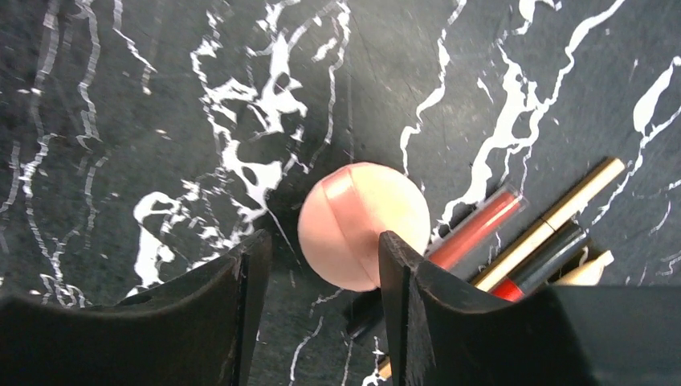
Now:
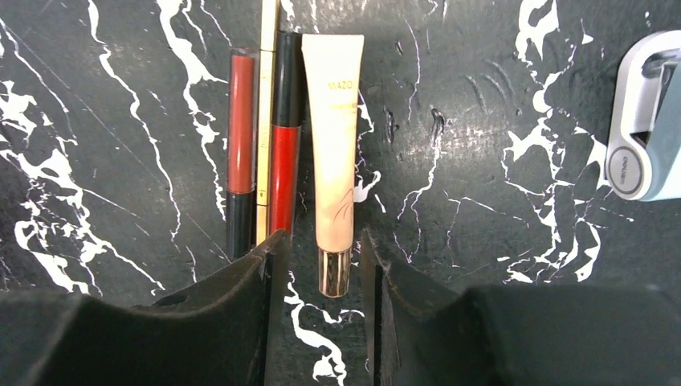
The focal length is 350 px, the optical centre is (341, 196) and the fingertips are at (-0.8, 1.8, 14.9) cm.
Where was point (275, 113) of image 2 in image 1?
[518, 273]
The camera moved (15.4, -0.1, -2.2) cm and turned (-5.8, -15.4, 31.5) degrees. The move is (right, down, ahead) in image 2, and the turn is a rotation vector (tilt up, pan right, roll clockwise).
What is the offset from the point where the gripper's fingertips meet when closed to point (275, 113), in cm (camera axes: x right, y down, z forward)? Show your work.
Same point in image 1: (518, 273)
Lens distortion: small
Corrected for the turn = (518, 273) rotated by (5.8, 15.4, -31.5) degrees = (662, 97)
Shift in x = 662 - 275 = 387 px
Pixels from centre = 662 - 341 = 321 px
Depth = (focal length * move right - pixels from centre * move ahead) / shift = (350 * 15.4 - 321 * (-2.2)) / 387 = (5390 - (-706.2)) / 387 = 6096.2 / 387 = 15.8 cm
Right of the camera = (x - centre x) * depth / focal length = (275 - 341) * 15.8 / 350 = -3.0 cm
Down from the camera = (y - centre y) * depth / focal length = (113 - 196) * 15.8 / 350 = -3.7 cm
From the fingertips = (right, down, depth) - fingertips = (-3.0, -3.7, 15.8) - (-0.8, 1.8, 14.9) = (-2.2, -5.5, 0.9) cm
Between the fingers? no
